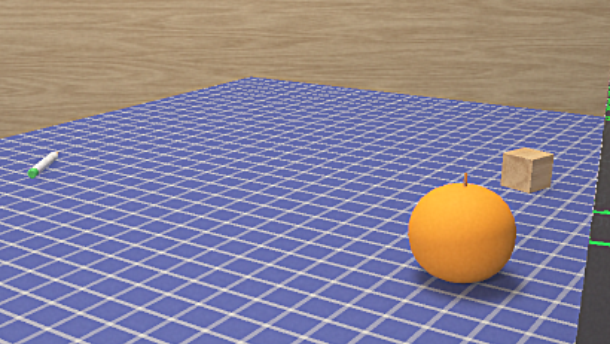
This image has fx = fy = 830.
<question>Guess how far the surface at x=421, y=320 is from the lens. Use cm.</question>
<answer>56.6</answer>
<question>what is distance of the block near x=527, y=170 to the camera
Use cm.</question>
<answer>83.9</answer>
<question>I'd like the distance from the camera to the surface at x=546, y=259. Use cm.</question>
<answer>67.5</answer>
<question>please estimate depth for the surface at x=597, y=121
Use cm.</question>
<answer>115.5</answer>
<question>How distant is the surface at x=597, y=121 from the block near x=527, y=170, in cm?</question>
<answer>36.6</answer>
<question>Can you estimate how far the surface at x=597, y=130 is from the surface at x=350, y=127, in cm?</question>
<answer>31.7</answer>
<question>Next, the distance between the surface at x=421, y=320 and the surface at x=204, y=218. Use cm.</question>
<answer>26.6</answer>
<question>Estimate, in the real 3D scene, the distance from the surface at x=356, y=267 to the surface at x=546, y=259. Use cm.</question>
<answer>15.4</answer>
